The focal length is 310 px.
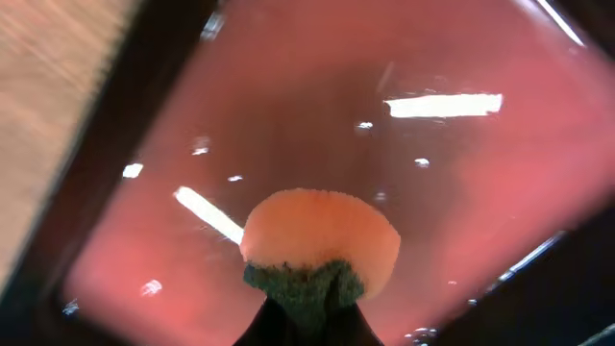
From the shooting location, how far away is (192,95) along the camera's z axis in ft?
0.42

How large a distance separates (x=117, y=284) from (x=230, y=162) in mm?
101

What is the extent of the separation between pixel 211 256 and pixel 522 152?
15.0 cm

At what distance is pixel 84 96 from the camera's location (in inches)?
5.46

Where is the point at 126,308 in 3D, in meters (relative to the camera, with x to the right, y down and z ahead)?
(-0.103, 0.076, 0.176)

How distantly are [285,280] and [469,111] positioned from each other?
0.10 metres

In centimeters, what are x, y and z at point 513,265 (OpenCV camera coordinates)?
(9.8, 4.4, 14.8)

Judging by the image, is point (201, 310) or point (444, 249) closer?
point (444, 249)

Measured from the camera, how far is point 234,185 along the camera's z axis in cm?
14.4

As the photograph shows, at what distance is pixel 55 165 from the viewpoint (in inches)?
6.00

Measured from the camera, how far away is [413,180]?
137 mm

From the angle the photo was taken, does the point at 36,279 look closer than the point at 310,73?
No

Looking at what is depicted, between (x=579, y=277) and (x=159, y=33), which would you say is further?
(x=579, y=277)

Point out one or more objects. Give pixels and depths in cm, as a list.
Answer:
- glossy red tray floor [433, 192]: 13.8 cm

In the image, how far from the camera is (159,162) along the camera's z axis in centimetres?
14.2

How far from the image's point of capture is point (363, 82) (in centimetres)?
12.4

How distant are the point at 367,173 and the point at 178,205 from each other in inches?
3.56

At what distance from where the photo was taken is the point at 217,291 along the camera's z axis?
168mm
